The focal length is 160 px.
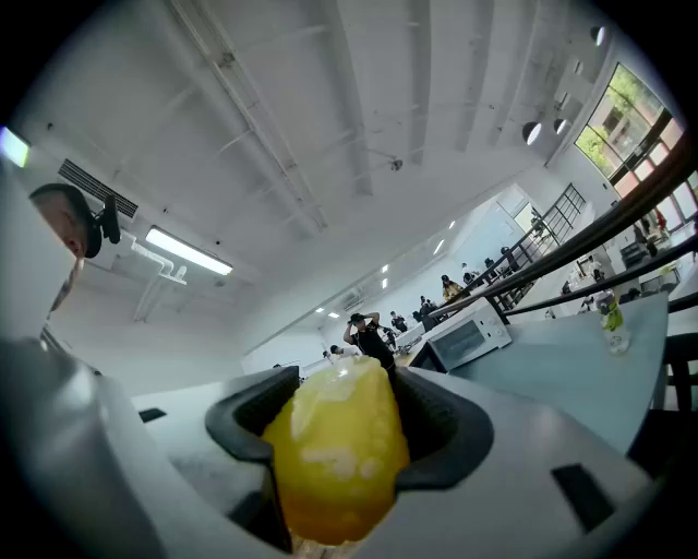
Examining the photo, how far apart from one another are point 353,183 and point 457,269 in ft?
16.586

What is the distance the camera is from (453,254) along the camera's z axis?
5.716 meters

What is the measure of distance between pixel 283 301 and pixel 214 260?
144.7cm

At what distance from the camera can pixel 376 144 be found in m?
2.228

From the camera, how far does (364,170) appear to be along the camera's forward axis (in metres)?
2.456

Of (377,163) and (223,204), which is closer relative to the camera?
(223,204)

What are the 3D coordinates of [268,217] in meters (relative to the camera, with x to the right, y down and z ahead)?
(-1.200, -0.999, 2.219)

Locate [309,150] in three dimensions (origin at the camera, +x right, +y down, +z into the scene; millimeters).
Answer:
(-542, -1825, 1837)

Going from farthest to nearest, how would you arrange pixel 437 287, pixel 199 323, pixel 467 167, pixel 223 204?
pixel 437 287, pixel 467 167, pixel 199 323, pixel 223 204

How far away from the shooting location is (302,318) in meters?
2.777

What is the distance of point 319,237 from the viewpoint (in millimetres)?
2990

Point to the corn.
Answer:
[333, 460]

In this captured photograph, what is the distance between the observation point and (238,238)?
215.9 centimetres

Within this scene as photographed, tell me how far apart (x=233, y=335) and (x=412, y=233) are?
4.026 metres

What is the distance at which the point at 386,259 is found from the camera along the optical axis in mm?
2677

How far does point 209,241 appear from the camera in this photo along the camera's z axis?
1838mm

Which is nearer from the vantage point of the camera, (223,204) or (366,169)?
(223,204)

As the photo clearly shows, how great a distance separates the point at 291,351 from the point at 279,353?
1.799 feet
